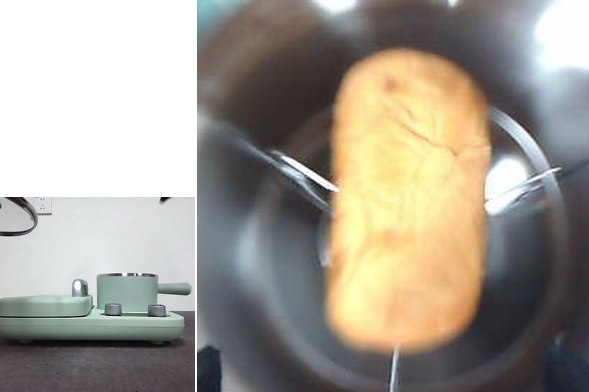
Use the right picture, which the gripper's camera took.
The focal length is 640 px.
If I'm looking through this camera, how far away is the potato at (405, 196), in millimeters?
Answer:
The depth is 173 mm.
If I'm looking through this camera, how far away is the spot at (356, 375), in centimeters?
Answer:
Close to 20.7 cm.
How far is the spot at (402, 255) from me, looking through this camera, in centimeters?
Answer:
Its depth is about 17.1 cm.
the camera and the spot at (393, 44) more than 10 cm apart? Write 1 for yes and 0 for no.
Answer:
1
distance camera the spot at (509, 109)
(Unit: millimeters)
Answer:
About 218 mm.
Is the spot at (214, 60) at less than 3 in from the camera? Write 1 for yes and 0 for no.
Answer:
0
